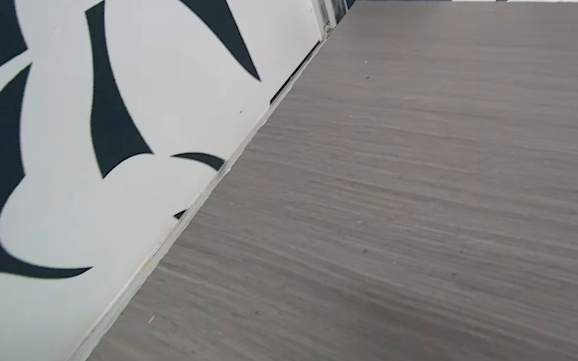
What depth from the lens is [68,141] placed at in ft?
1.002

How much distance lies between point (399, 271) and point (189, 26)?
27.2 cm

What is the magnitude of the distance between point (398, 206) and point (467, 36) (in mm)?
193

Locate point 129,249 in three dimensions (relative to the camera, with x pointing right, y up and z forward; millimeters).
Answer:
(-126, -53, 355)

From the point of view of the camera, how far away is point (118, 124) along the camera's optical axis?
0.331 meters

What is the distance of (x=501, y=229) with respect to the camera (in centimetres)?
21.2

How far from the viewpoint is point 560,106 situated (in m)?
0.253

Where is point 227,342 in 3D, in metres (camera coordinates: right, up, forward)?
(-0.032, -0.085, 0.233)

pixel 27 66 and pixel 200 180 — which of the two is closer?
pixel 27 66

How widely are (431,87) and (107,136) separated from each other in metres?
0.259

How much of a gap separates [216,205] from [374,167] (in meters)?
0.121

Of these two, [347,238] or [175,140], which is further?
[175,140]

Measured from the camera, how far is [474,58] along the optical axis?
1.042ft

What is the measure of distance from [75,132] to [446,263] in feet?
0.878

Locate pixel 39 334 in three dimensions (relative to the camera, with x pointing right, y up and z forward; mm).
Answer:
(-168, -100, 312)

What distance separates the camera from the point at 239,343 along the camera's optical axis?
0.229 metres

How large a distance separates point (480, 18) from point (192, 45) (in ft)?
0.895

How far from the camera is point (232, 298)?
0.251 metres

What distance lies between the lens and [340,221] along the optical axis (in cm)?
25.8

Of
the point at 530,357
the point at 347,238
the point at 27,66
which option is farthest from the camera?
the point at 27,66

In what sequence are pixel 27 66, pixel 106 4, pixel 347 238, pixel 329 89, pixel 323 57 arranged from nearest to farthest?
pixel 347 238, pixel 27 66, pixel 106 4, pixel 329 89, pixel 323 57

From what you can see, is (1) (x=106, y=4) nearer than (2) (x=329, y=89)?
Yes

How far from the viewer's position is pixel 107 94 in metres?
0.320
